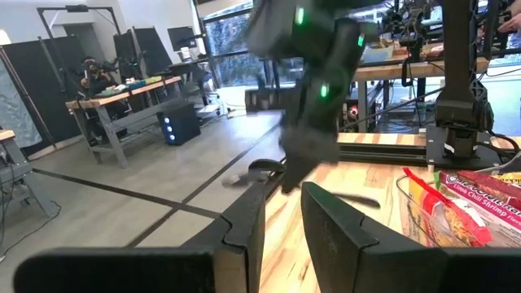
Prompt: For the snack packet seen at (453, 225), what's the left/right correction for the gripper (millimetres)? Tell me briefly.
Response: Roughly 195 mm to the right.

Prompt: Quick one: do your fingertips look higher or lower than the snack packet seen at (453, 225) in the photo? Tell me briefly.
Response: In the photo, the fingertips appear higher than the snack packet seen at (453, 225).

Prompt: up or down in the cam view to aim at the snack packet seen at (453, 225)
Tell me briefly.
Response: Direction: down.

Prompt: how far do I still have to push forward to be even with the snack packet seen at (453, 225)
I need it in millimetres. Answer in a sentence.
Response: The snack packet seen at (453, 225) is 140 mm ahead.

